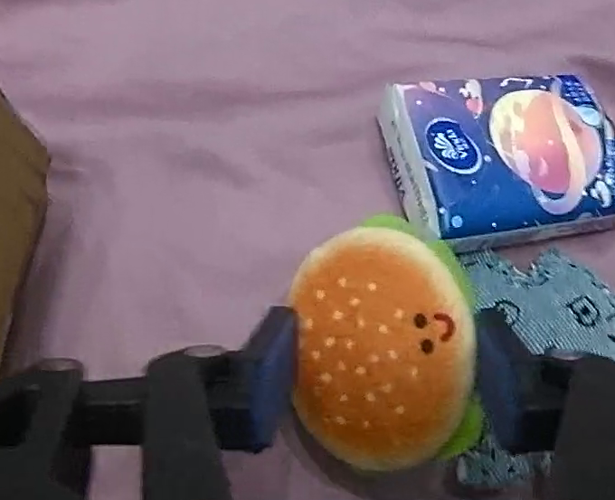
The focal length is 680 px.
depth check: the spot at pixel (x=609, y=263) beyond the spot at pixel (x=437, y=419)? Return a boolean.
True

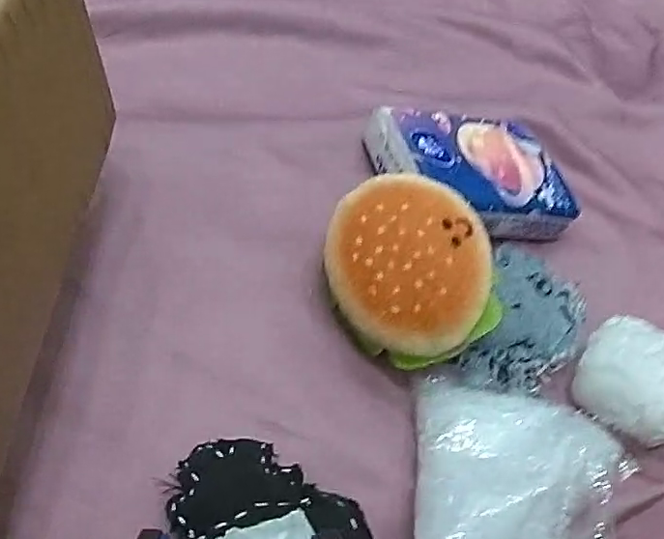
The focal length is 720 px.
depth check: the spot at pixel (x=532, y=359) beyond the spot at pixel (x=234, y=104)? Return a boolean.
False

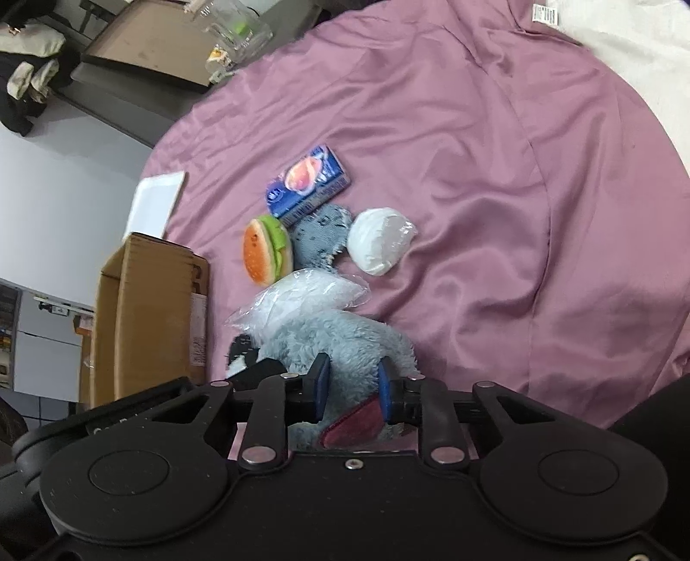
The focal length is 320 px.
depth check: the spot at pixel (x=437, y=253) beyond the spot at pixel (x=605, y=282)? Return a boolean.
True

